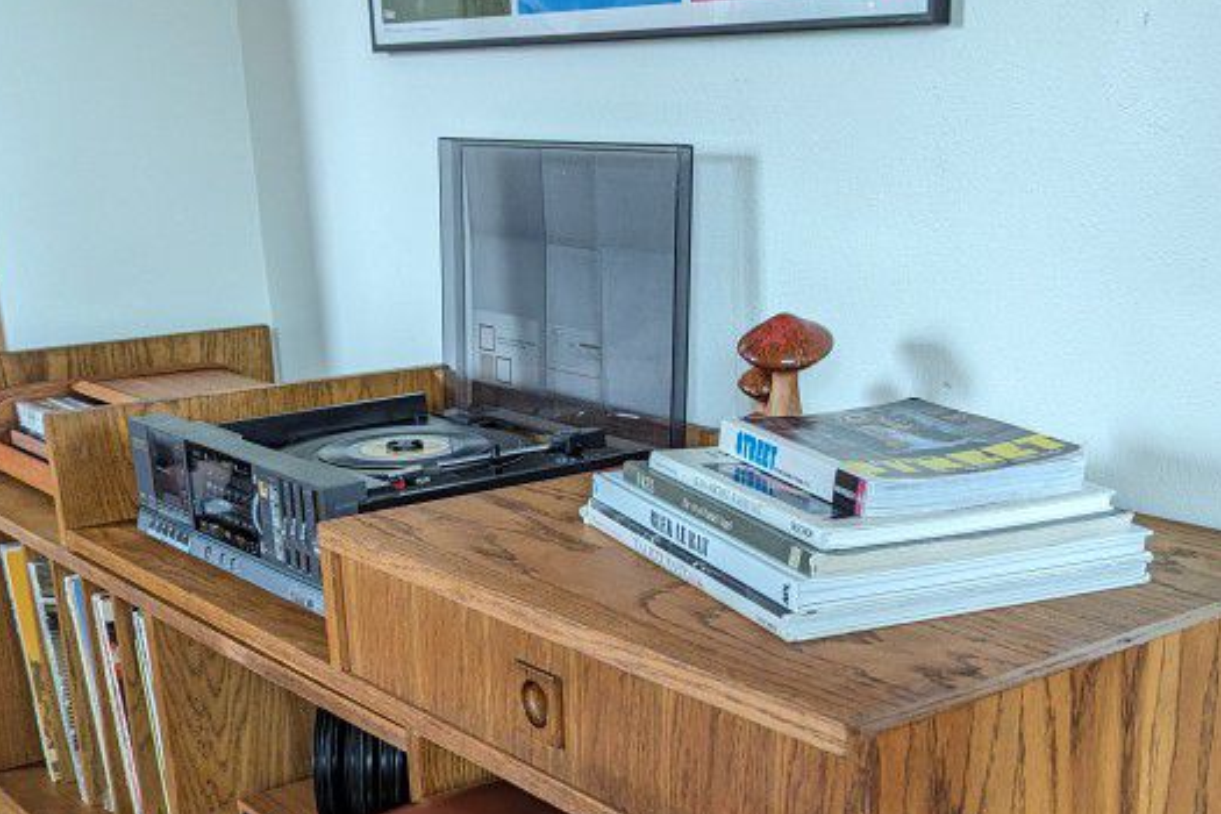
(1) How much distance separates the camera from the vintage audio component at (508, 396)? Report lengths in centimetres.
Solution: 249
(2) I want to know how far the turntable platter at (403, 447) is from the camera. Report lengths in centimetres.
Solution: 224
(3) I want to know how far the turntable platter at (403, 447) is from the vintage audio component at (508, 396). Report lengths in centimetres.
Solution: 28
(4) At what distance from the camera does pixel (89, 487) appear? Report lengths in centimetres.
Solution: 252
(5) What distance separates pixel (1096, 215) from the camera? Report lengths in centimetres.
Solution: 186
